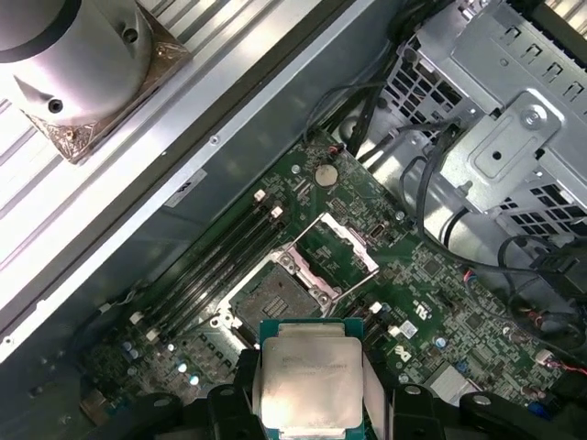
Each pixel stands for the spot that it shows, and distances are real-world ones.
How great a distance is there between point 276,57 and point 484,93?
0.510 ft

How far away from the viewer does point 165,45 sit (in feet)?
1.146

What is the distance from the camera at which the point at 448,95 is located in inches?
10.38

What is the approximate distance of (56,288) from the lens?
0.174m

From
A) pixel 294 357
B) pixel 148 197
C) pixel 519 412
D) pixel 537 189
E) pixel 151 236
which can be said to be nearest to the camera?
pixel 519 412

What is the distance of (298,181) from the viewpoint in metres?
0.325

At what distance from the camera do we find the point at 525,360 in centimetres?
30.9

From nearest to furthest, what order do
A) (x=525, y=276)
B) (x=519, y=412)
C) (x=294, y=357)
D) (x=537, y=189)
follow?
(x=519, y=412) → (x=294, y=357) → (x=537, y=189) → (x=525, y=276)

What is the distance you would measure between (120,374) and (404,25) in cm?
36.5

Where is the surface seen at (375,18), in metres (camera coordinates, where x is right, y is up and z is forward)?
(0.055, 0.133, 0.234)

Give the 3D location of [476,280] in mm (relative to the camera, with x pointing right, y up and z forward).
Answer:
(162, -50, 316)

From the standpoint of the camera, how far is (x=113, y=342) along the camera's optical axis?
1.041ft

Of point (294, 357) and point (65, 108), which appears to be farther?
point (65, 108)

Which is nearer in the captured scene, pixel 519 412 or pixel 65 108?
pixel 519 412

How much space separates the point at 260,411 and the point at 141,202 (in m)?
0.109

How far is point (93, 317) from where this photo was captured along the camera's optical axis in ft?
0.879

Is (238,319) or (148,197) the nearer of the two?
(148,197)

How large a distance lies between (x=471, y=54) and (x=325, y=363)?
0.744 feet

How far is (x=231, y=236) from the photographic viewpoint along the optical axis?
1.051ft

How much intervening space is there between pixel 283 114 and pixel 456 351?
9.67 inches

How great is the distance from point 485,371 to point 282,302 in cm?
18.4

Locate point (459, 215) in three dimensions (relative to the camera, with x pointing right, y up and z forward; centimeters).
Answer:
(15.0, 0.7, 32.3)

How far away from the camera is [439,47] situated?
24.9 centimetres
